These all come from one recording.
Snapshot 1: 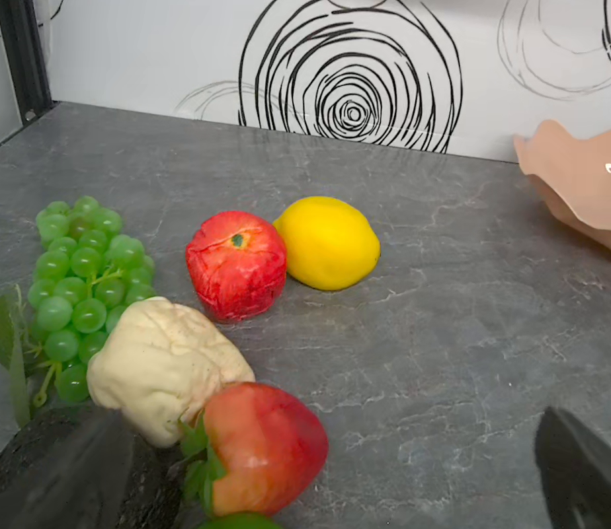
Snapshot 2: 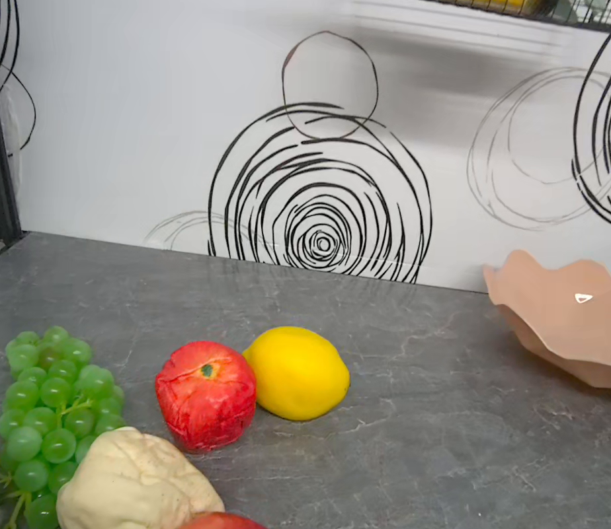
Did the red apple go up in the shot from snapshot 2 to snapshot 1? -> Yes.
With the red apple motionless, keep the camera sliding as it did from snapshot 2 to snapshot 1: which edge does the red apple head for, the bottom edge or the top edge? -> The top edge.
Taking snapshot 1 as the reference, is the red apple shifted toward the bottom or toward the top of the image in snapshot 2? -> Toward the bottom.
